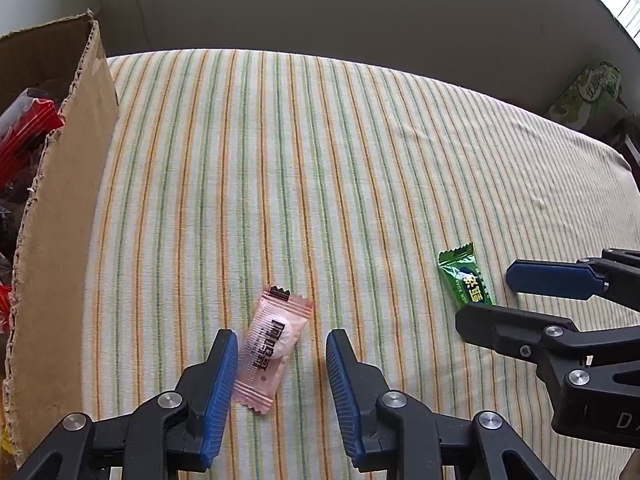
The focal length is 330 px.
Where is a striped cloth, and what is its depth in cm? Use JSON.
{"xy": [324, 179], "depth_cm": 15.7}
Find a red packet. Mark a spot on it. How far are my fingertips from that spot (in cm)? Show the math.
Where the fingertips would meet: pixel (281, 339), depth ≈ 13.1 cm
Red packet: pixel (280, 315), depth ≈ 12.9 cm
Ahead = object depth − fingertip depth = 12.9 − 13.1 = -0.2 cm
Right of the fingertips ≈ 0.0 cm
Down from the fingertips ≈ -1.1 cm
Total distance = √(ahead² + right² + down²) = √((-0.2)² + 0.0² + (-1.1)²) = 1.1 cm
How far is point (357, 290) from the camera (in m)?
0.14
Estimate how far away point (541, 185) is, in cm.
18.9
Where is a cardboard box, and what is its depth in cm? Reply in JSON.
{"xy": [60, 58], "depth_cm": 11.8}
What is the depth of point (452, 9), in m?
0.43
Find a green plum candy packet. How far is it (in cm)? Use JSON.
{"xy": [462, 277], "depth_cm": 14.4}
